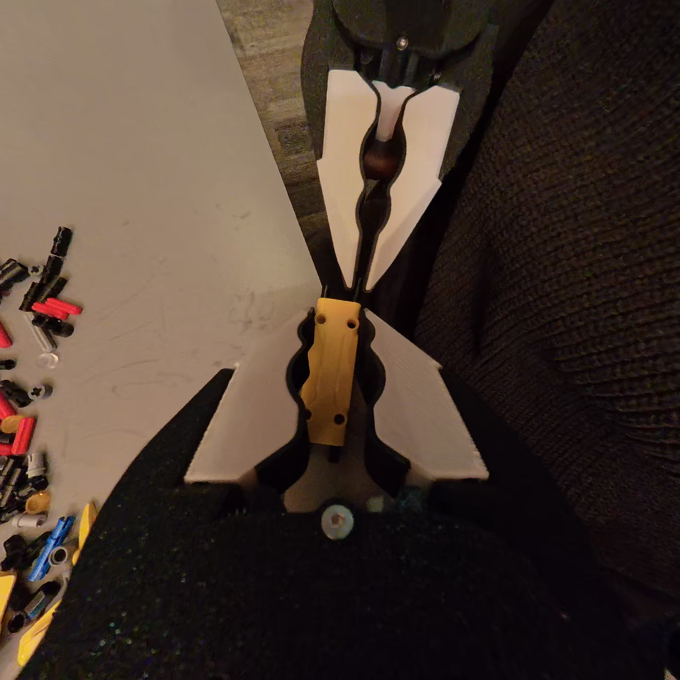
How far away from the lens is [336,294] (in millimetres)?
166

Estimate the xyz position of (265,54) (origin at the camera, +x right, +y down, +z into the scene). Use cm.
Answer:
(-29.8, -113.6, 113.6)

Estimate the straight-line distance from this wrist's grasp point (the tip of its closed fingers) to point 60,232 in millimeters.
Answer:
157

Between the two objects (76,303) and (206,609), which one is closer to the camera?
(206,609)

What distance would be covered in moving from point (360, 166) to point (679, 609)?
11.83 inches

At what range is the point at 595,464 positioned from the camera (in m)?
0.14

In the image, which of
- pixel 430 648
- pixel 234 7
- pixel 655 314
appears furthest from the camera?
pixel 234 7

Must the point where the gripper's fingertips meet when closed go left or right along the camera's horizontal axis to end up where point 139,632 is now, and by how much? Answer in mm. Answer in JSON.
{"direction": "left", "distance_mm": 28}

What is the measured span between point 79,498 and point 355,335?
0.15 metres

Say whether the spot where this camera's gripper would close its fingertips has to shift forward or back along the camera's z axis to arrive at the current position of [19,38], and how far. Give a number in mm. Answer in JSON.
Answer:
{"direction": "forward", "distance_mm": 35}

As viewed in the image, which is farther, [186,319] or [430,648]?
[186,319]

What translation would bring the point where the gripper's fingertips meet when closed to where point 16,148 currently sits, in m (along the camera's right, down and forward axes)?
(-0.192, -0.099, 0.017)

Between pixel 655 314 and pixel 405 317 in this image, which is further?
pixel 405 317

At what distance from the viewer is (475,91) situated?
0.14m

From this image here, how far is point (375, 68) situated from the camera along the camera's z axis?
0.469ft

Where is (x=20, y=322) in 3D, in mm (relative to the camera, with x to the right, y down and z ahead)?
(-164, -9, 147)

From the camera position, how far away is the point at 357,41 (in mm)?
132

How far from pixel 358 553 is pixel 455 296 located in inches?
6.31

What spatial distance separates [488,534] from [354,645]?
0.091 ft

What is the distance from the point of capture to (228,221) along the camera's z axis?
166mm

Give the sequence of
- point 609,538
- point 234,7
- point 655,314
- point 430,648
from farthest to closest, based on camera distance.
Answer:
point 234,7, point 609,538, point 655,314, point 430,648

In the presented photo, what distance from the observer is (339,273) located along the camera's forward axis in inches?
6.70

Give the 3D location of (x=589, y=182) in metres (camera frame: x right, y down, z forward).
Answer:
(0.107, -0.067, 0.122)

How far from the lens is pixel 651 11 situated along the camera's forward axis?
4.34 inches

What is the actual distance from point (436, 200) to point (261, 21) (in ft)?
5.24

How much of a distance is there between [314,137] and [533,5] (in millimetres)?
128

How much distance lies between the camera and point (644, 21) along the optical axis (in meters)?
0.11
